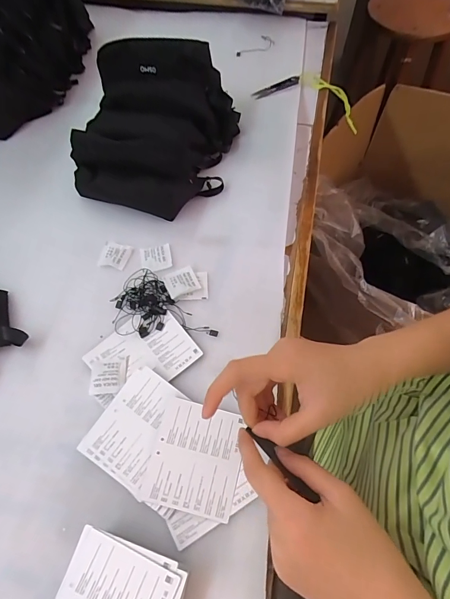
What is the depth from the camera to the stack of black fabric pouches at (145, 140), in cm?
51.7
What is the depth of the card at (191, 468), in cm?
35.9
